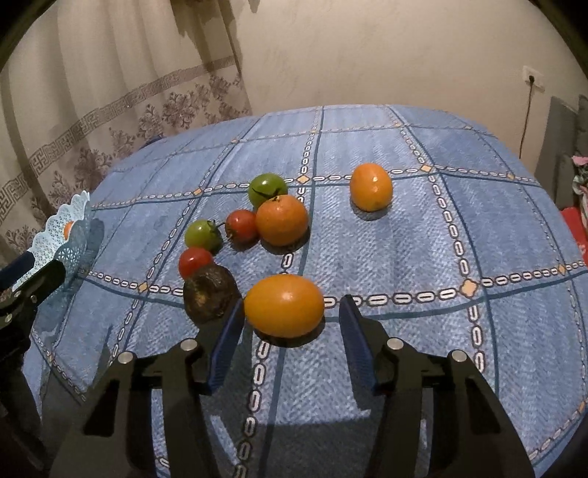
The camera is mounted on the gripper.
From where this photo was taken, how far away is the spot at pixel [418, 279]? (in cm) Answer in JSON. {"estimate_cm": 12.6}
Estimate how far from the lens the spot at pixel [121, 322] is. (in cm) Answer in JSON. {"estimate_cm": 14.4}
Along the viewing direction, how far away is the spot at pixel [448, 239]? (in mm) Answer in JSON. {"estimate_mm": 136}
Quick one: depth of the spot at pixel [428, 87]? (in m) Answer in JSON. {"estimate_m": 0.689}
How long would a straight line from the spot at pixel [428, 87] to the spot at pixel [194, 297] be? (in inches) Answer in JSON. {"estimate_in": 44.4}
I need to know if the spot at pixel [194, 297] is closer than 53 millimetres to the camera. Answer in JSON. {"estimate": false}
